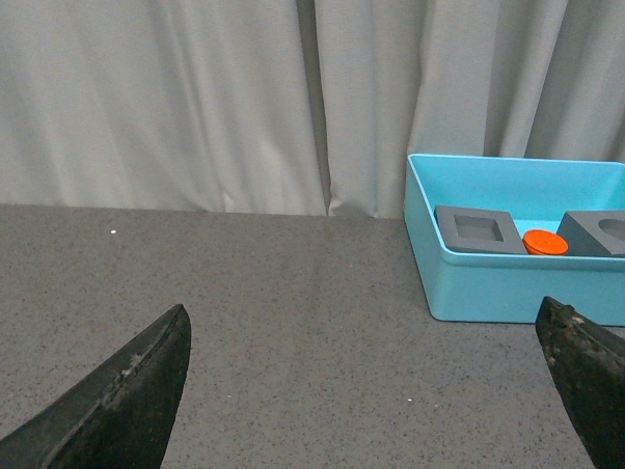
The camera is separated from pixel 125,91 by 56 cm.
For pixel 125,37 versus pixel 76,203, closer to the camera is pixel 125,37.
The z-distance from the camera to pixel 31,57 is 55 cm.
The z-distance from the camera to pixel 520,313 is 45 cm.
